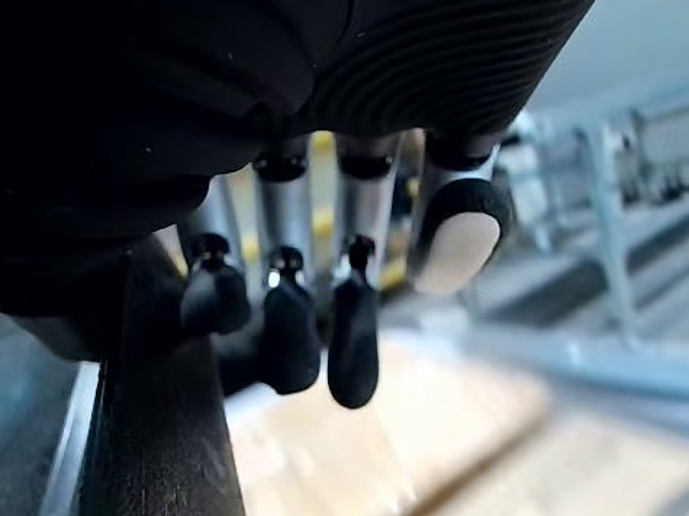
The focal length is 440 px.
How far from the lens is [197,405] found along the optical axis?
9.3 cm

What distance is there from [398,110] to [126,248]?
55 millimetres

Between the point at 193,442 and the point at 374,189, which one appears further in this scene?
the point at 374,189

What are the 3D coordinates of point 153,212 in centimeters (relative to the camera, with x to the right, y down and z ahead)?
(-3.0, -0.7, 6.7)

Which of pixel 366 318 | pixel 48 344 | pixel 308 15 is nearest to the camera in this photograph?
pixel 308 15

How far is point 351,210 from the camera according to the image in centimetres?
14.1

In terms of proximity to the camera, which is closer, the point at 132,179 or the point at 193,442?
the point at 132,179

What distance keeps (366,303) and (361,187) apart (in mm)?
34

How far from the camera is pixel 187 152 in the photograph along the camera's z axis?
2.45 inches

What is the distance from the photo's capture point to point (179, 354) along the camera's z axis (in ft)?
0.30

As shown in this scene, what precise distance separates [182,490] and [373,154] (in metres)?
0.09

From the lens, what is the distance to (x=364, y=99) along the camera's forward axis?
83mm

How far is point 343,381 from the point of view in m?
0.12

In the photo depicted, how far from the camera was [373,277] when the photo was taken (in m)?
0.14

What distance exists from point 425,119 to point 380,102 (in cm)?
1.1

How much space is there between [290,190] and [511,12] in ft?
0.24

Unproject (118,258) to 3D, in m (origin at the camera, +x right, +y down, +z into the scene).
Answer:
(-0.041, 0.000, 0.076)

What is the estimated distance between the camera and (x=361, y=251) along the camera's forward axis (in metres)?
0.14

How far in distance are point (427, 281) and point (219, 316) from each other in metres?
0.06

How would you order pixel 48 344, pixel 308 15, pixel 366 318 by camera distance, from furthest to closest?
pixel 366 318 > pixel 48 344 > pixel 308 15

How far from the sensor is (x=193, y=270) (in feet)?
0.35

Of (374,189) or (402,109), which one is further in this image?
(374,189)

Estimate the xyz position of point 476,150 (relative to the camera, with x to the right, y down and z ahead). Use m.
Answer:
(0.028, -0.023, 0.103)
